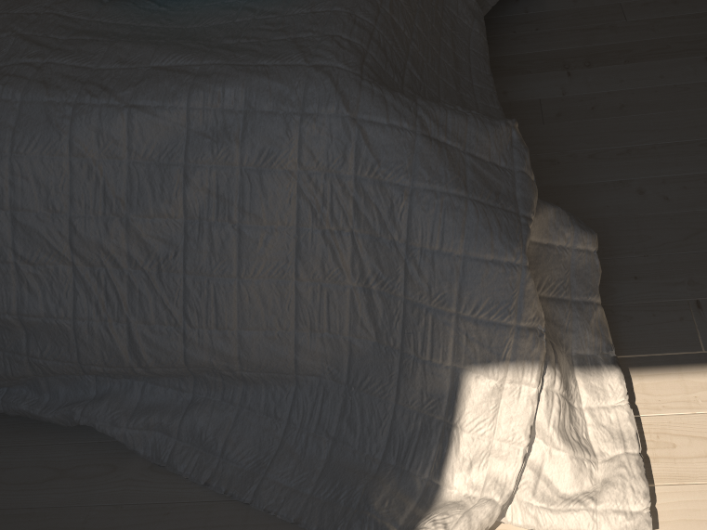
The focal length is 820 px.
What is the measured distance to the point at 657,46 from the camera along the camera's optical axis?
194 centimetres

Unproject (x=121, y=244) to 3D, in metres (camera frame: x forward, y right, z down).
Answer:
(1.19, -0.33, -0.03)

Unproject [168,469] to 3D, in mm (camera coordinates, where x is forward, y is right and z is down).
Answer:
(1297, -279, 307)

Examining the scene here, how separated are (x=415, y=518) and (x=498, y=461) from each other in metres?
0.13

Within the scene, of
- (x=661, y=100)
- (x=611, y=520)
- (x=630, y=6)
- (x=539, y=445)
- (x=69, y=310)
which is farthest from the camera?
(x=630, y=6)

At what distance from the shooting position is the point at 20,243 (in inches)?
47.0

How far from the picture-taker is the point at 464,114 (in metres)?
1.16

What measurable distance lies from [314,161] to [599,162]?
773mm

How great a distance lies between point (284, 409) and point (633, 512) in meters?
0.52

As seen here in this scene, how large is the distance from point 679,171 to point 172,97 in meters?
1.00

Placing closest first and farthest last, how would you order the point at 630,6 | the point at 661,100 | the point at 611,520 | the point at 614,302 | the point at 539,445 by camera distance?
1. the point at 611,520
2. the point at 539,445
3. the point at 614,302
4. the point at 661,100
5. the point at 630,6

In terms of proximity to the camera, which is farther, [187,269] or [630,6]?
[630,6]

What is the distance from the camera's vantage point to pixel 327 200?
1130mm

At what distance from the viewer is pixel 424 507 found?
113 centimetres

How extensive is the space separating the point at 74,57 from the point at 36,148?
0.53 feet

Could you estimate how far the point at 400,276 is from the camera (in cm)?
112

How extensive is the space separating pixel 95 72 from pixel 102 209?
20 centimetres

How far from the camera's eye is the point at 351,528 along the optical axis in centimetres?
114

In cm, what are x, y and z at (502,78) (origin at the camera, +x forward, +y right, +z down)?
(196, 36, -46)

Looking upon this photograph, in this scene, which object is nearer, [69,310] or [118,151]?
[118,151]

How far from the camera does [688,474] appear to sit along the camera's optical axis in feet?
3.68

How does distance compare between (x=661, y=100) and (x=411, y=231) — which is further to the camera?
(x=661, y=100)

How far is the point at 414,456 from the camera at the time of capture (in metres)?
1.17
